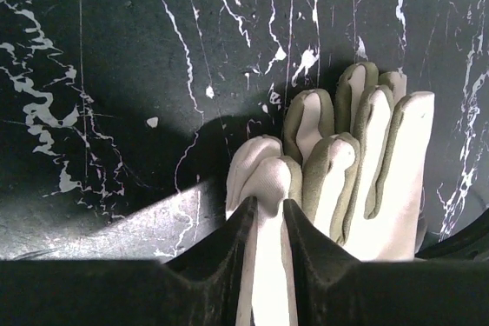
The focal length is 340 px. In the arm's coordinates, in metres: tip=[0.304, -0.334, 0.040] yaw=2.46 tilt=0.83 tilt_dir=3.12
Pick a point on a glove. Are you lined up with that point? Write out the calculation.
Glove: pixel (361, 189)
Where the gripper would land if lowered straight down: (269, 205)
Error right in the image ≈ 0.056 m
Error up in the image ≈ -0.007 m (as if seen from straight overhead; perspective puts the point's pixel above the landing spot)
Image right, in the arm's axes = (cos(yaw), sin(yaw)) = (cos(2.46), sin(2.46)) = (-0.777, 0.630)
Image up, in the arm's axes = (-sin(yaw), cos(yaw)) = (-0.630, -0.777)
Move = error right × image right + error up × image up = 0.056 × (-0.777, 0.630) + (-0.007) × (-0.630, -0.777) = (-0.039, 0.041) m
New position = tip + move = (0.304, -0.334) + (-0.039, 0.041) = (0.265, -0.293) m
Distance to move = √((-0.039)² + 0.041²) = 0.057 m
Lined up (within 0.02 m)? 0.057 ≥ 0.02, so no
